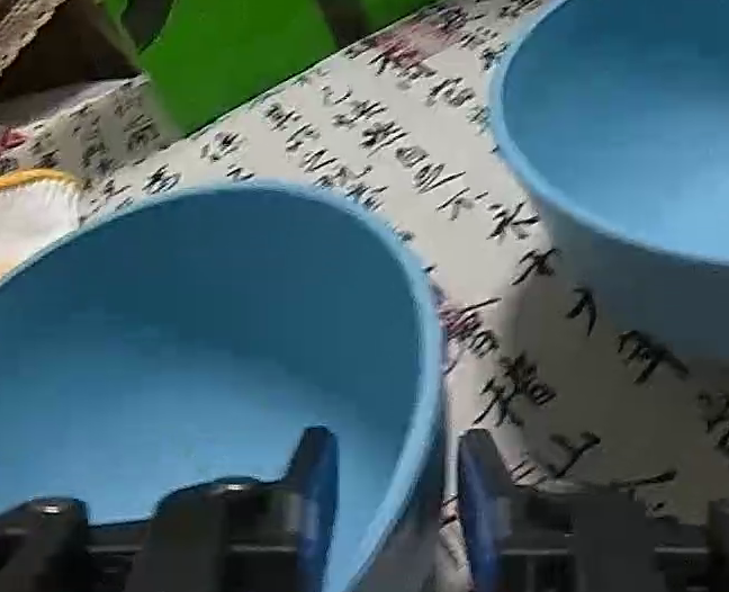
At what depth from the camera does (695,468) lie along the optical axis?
0.187 metres

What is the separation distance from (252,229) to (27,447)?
0.287ft

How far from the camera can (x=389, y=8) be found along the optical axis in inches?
16.44

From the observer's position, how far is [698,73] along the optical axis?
9.47 inches

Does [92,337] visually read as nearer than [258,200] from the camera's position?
No

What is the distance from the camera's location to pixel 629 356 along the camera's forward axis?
218mm

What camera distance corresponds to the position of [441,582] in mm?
188

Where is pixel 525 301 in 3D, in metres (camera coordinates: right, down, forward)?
(0.048, 0.002, 0.247)

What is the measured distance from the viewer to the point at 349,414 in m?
0.186

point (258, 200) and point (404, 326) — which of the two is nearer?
point (404, 326)

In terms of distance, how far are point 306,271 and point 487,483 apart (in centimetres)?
9.5

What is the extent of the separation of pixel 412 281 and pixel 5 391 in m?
0.131

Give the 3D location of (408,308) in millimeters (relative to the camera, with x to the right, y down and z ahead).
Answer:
(8, 2, 151)

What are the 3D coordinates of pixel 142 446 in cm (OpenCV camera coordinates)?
(-6.1, 4.1, 22.2)

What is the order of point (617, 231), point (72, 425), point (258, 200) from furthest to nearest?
point (72, 425) → point (258, 200) → point (617, 231)

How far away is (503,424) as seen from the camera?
8.57 inches

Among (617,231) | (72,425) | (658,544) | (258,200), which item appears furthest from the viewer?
(72,425)

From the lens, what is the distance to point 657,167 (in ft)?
0.784

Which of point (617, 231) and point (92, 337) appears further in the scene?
point (92, 337)

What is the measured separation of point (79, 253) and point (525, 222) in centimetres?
14.1

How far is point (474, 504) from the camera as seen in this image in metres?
0.108

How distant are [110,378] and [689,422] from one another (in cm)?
15.5

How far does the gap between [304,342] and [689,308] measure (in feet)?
0.296
